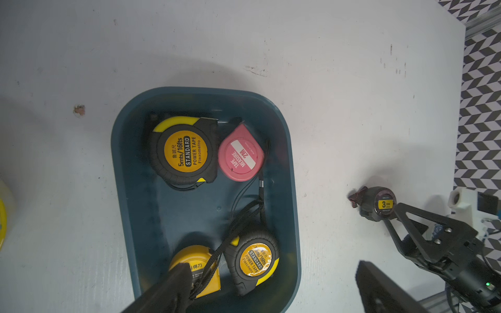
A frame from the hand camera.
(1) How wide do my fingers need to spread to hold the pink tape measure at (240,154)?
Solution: 5.7 centimeters
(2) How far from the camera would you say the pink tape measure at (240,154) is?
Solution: 22.8 centimeters
